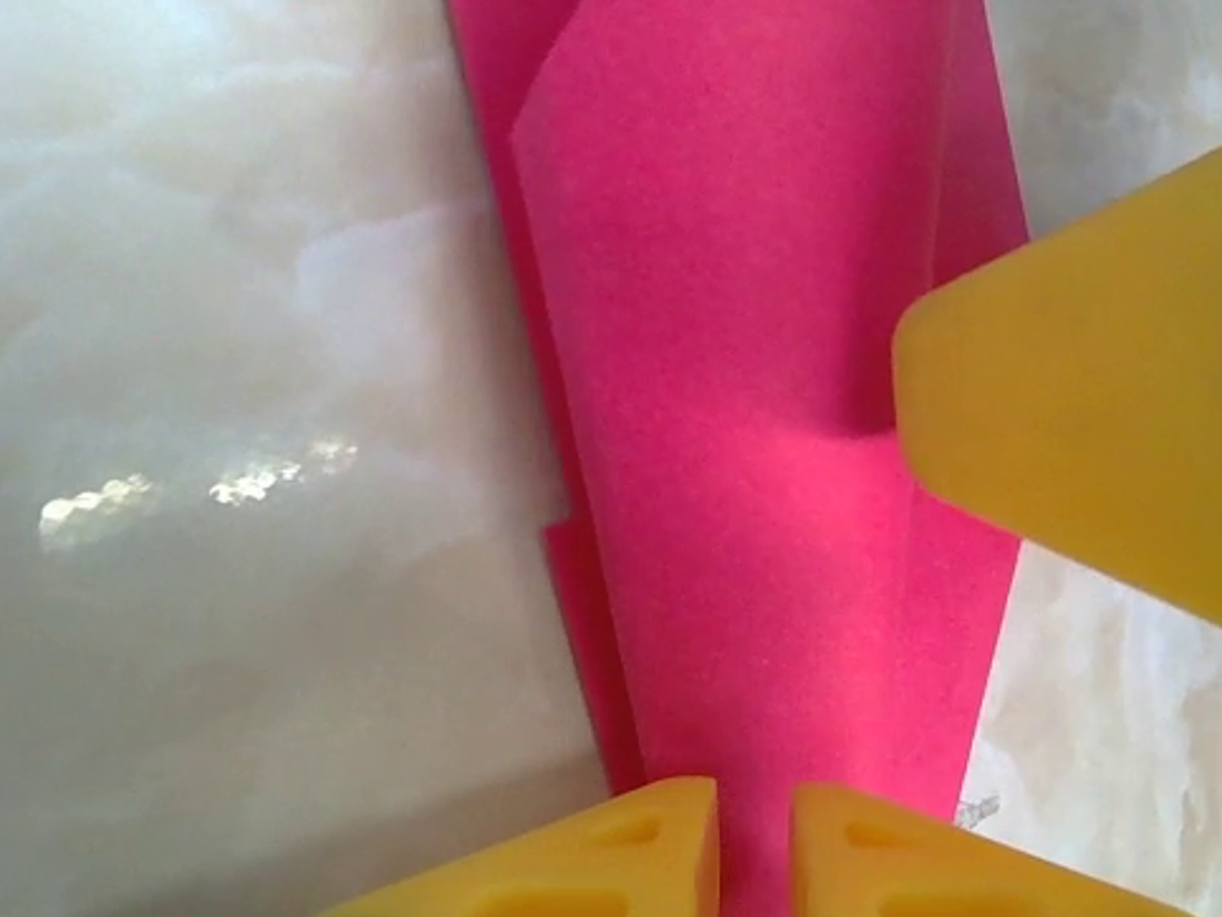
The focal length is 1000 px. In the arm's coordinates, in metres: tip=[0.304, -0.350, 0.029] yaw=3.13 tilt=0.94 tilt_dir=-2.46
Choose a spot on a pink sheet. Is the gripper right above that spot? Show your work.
Pink sheet: pixel (728, 64)
Where the gripper would land: (663, 803)
Offset right in the picture ≈ 0.002 m
Offset up in the picture ≈ 0.078 m
Picture right, in the arm's axes = (cos(yaw), sin(yaw)) = (cos(3.13), sin(3.13)) = (-1.000, 0.012)
Picture up, in the arm's axes = (-sin(yaw), cos(yaw)) = (-0.012, -1.000)
Move = offset right × picture right + offset up × picture up = 0.002 × (-1.000, 0.012) + 0.078 × (-0.012, -1.000) = (-0.003, -0.078) m
Target = tip + move = (0.304, -0.350) + (-0.003, -0.078) = (0.301, -0.428) m
Distance to move = √((-0.003)² + (-0.078)²) = 0.078 m
Lined up (within 0.02 m)? 0.078 ≥ 0.02, so no
